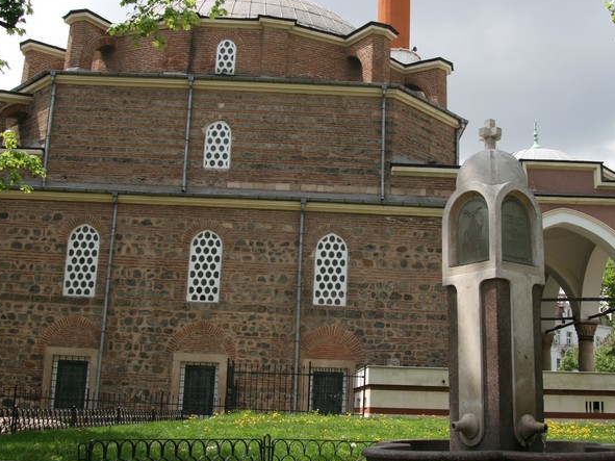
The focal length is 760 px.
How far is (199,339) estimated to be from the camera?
17678 mm

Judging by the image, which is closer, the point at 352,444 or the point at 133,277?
the point at 352,444

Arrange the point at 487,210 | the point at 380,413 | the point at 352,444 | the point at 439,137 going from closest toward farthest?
the point at 487,210 < the point at 352,444 < the point at 380,413 < the point at 439,137

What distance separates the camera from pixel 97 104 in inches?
787

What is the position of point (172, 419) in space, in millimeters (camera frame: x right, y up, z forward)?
(-2733, -3832, 15506)

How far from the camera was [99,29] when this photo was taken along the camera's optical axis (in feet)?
70.7

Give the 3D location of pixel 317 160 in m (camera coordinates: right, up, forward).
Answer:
(0.27, 1.80, 19.54)

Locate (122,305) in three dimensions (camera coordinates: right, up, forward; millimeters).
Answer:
(-4314, -1745, 17873)

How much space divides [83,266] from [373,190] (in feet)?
24.0

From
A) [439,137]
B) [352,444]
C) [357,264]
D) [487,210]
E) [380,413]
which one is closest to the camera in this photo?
[487,210]

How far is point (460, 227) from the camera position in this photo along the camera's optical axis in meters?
6.71

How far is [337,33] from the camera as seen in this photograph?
22381mm

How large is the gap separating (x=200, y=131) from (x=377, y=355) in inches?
290

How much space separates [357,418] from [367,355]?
3612mm

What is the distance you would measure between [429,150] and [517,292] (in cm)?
1495

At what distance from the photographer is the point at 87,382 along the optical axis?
17.5 meters

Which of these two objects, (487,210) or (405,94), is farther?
(405,94)

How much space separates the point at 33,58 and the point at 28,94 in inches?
83.9

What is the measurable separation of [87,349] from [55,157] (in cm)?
527

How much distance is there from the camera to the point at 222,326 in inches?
698

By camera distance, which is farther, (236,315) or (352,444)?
(236,315)

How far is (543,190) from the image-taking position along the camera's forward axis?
63.0 ft

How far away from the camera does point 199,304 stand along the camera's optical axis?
17.8 meters
